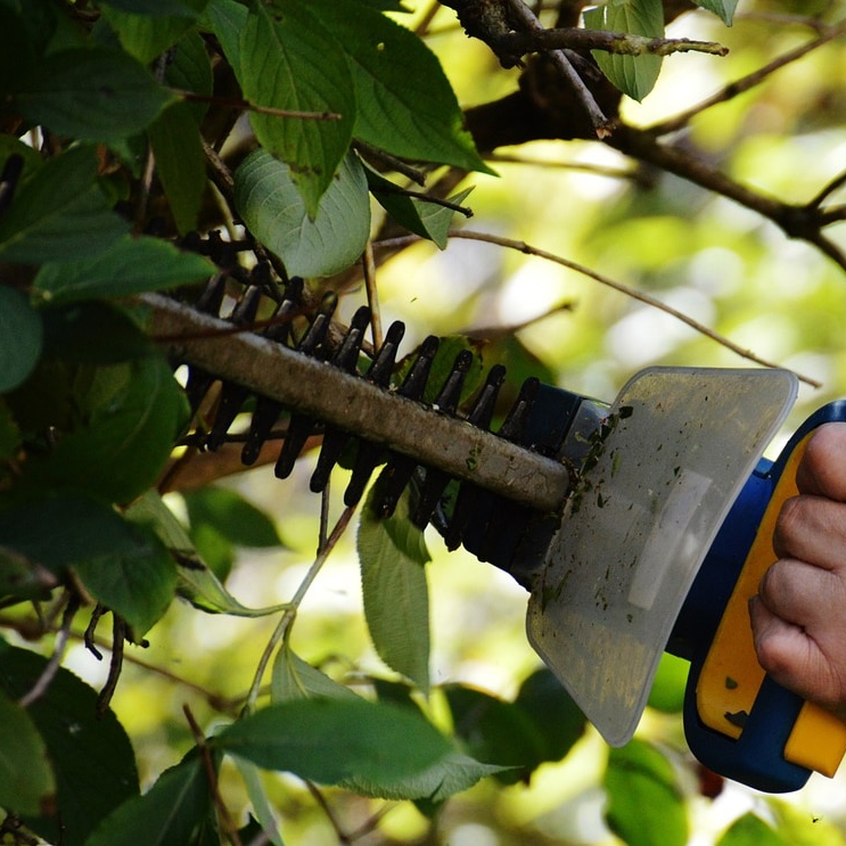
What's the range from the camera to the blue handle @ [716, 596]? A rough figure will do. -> 77 cm
